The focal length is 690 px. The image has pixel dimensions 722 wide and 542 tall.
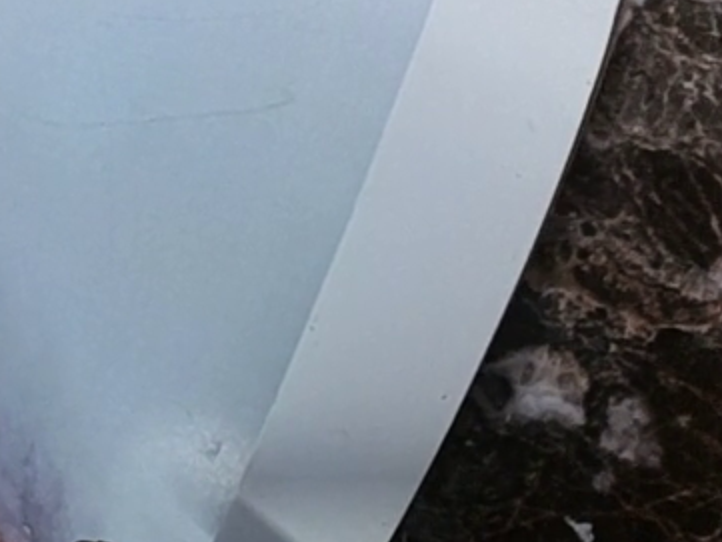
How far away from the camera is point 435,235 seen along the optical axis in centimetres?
9.3

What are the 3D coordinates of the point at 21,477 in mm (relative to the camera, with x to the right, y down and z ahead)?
(-69, 44, 127)

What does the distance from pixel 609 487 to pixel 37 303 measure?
4.17 inches

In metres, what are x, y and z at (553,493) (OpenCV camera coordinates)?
(0.028, 0.031, 0.093)

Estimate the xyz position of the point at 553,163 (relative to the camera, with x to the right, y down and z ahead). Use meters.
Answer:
(0.026, -0.014, 0.088)

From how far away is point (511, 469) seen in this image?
9.5 centimetres

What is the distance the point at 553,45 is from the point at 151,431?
0.290 feet

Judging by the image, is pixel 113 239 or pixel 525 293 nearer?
pixel 525 293

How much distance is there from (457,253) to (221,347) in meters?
0.04

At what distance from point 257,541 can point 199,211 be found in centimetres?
5.4

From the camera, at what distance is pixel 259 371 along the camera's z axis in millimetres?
104

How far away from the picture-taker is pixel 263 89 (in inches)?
4.05

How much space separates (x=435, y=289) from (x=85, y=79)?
7.6cm

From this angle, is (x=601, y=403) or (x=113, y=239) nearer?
(x=601, y=403)

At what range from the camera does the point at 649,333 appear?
8.8 cm

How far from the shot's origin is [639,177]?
88 millimetres

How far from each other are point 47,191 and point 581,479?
10.6 centimetres

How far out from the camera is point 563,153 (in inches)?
3.45

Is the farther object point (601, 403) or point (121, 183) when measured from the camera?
point (121, 183)

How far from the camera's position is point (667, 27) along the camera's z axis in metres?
0.09

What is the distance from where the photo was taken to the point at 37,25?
0.12 meters
